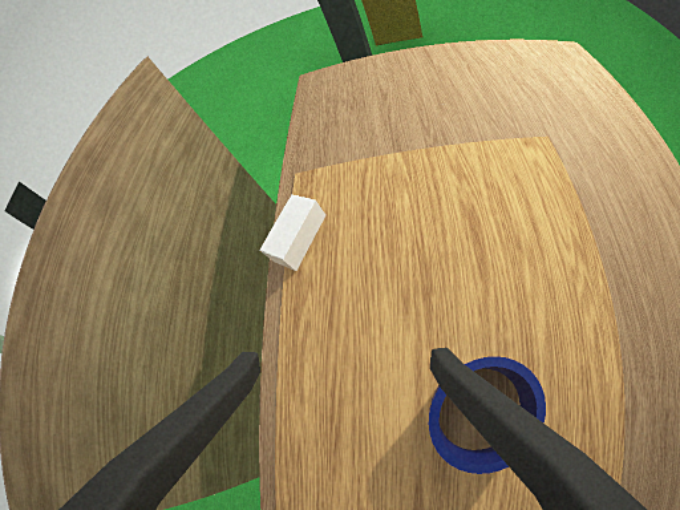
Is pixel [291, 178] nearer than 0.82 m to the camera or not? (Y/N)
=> Y
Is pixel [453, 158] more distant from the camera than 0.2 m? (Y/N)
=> Y
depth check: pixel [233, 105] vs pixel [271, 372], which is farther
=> pixel [233, 105]
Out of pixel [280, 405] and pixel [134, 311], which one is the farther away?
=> pixel [134, 311]
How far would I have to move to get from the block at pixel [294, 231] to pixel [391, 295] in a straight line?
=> 0.121 m
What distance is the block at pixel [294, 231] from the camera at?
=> 0.304 m
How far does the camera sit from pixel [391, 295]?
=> 0.279 m
